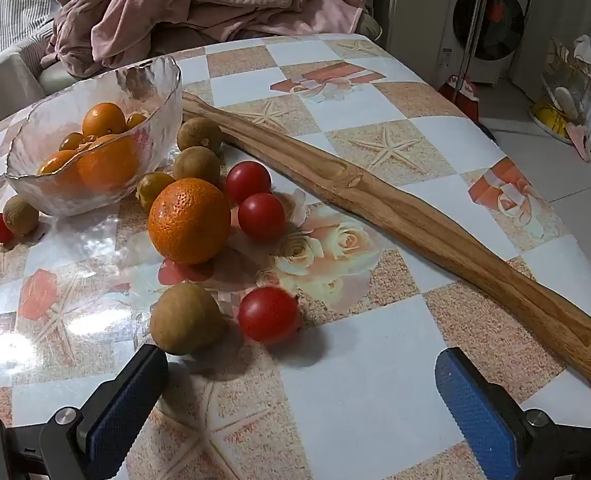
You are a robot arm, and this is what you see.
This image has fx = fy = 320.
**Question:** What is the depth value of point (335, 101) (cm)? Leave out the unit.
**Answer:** 22.9

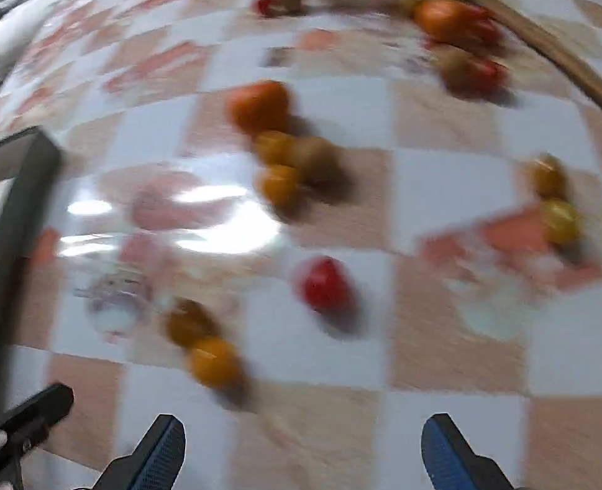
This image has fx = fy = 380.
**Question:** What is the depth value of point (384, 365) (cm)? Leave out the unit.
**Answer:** 15.6

